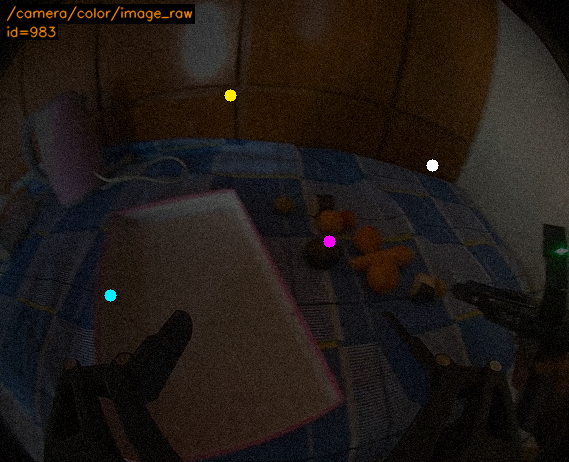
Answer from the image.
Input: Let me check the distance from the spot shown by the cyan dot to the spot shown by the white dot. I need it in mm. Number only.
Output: 851
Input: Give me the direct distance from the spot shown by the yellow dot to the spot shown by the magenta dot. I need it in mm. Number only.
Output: 402
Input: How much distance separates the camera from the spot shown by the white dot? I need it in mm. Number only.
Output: 563
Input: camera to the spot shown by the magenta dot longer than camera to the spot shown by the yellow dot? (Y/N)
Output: N
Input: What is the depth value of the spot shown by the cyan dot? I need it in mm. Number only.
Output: 182
